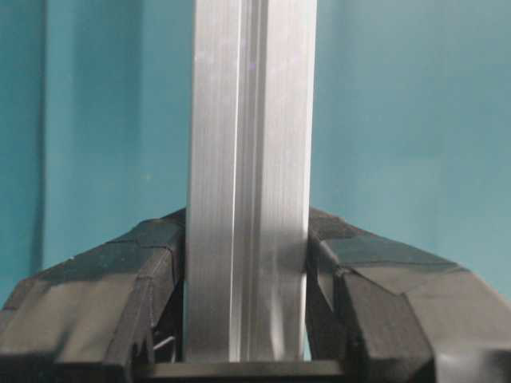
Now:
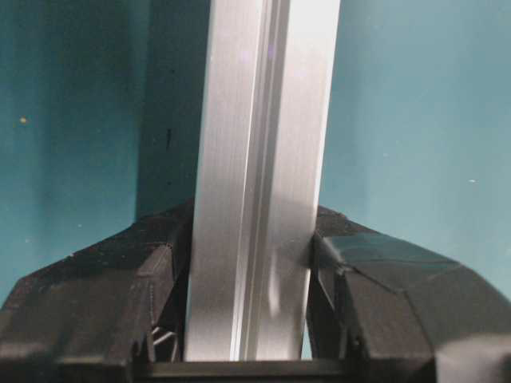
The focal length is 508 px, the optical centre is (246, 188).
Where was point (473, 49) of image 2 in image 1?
[335, 150]
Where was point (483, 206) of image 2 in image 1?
[349, 214]
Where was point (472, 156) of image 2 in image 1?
[341, 194]
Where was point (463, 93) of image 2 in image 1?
[334, 168]
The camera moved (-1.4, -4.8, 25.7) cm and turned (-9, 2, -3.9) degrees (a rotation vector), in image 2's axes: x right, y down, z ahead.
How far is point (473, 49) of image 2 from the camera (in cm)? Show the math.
In image 1: (335, 150)
Lens distortion: small
Without the rotation = (335, 150) rotated by (9, -2, 3.9) degrees = (324, 74)
Disparity in x = 324 − 473 = -149 px
Pixels from centre = 324 − 246 = 78 px
Depth = (focal length × move right − pixels from centre × move ahead) / disparity = (508 × (-1.4) − 78 × 25.7) / (-149) = (-711.2 − 2004.6) / (-149) = -2715.8 / (-149) = 18.2 cm
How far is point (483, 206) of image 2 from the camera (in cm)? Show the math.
In image 1: (349, 214)
Lens distortion: small
Without the rotation = (349, 214) rotated by (9, -2, 3.9) degrees = (332, 140)
Disparity in x = 332 − 483 = -151 px
Pixels from centre = 332 − 246 = 86 px
Depth = (focal length × move right − pixels from centre × move ahead) / disparity = (508 × (-1.4) − 86 × 25.7) / (-151) = (-711.2 − 2210.2) / (-151) = -2921.4 / (-151) = 19.3 cm
